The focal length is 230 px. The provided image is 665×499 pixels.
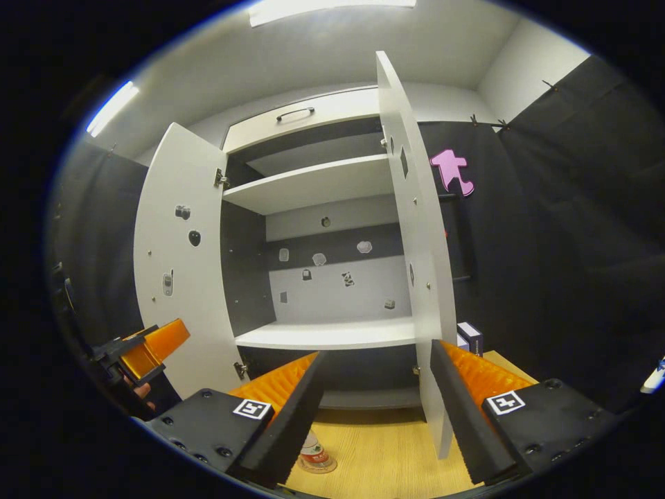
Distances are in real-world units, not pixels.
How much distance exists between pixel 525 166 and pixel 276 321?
1.306 meters

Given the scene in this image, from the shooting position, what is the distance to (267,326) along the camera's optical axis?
0.703 m

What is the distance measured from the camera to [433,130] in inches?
34.40

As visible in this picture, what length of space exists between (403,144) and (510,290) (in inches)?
34.12

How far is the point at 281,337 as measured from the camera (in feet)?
1.834

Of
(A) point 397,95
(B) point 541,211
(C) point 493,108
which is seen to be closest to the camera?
(A) point 397,95

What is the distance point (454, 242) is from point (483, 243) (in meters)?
0.129

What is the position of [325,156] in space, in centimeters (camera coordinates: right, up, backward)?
(-3.5, 34.1, -66.9)

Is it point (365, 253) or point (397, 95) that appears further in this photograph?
point (365, 253)

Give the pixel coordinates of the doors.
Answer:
(415, 229)

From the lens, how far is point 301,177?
0.502m

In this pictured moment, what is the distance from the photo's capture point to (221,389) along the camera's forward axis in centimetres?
40.0

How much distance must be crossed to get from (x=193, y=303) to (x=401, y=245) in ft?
2.028

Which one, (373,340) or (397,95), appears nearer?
(397,95)

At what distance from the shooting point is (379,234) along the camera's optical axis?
0.704m

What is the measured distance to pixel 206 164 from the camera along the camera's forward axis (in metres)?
0.468

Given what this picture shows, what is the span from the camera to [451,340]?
168 millimetres

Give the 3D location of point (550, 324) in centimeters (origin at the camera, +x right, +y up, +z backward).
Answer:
(90.4, -37.0, -54.3)
